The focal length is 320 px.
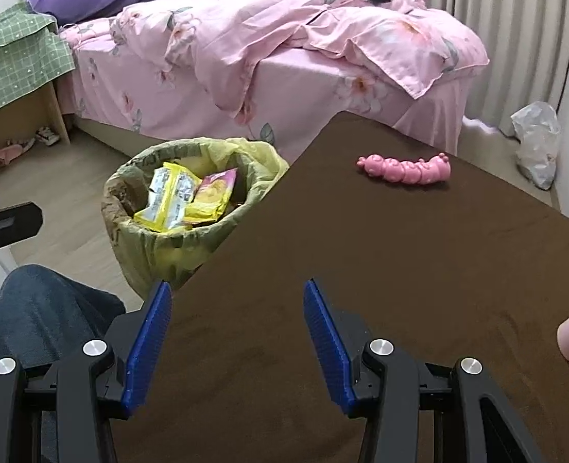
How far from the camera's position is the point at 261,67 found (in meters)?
0.64

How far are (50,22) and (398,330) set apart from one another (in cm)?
178.5

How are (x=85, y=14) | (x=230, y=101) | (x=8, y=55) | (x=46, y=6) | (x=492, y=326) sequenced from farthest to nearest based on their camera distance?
(x=85, y=14) > (x=46, y=6) > (x=8, y=55) > (x=230, y=101) > (x=492, y=326)

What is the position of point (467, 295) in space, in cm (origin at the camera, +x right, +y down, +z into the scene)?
(19.7, 7.0, 29.6)

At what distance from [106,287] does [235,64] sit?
0.73 meters

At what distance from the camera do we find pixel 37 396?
2.18 inches

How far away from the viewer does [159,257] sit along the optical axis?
34.9 centimetres

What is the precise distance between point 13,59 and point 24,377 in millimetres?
1724

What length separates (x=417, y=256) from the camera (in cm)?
32.6

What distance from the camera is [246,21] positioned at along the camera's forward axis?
0.61 meters

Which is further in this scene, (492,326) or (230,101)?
(230,101)

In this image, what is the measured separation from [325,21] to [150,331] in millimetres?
714

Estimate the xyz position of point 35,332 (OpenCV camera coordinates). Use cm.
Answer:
(-27.4, 12.3, 26.6)

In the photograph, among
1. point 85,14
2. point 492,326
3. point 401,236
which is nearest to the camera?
point 492,326

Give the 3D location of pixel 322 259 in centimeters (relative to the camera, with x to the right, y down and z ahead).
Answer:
(3.7, 2.7, 30.9)

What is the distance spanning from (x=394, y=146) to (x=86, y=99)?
1.46 m

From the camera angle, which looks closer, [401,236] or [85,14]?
[401,236]

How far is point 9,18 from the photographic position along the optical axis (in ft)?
3.02

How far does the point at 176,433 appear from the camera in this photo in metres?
0.18

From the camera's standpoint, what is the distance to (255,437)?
0.19 metres

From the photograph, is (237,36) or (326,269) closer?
(326,269)

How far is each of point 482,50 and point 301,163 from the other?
0.79 meters

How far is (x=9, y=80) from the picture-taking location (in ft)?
3.20
